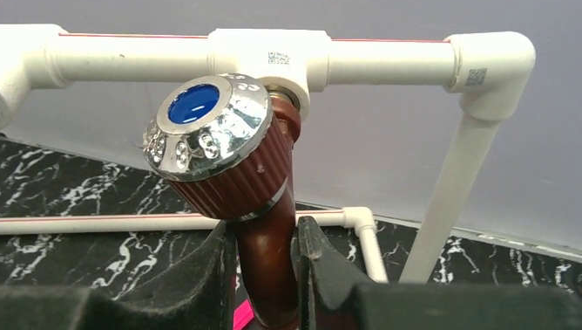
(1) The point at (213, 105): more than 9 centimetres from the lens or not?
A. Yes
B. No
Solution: A.
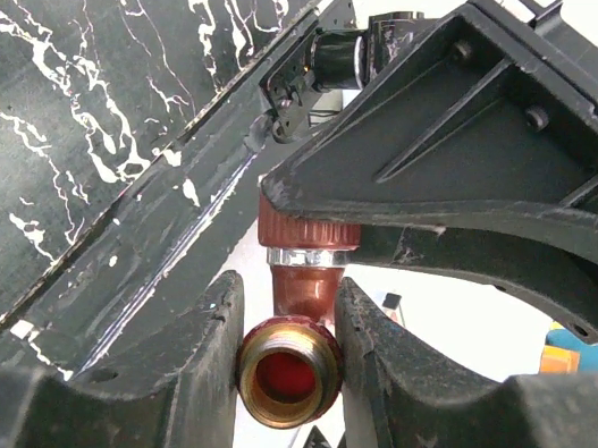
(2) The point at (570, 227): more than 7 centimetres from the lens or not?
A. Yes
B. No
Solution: A.
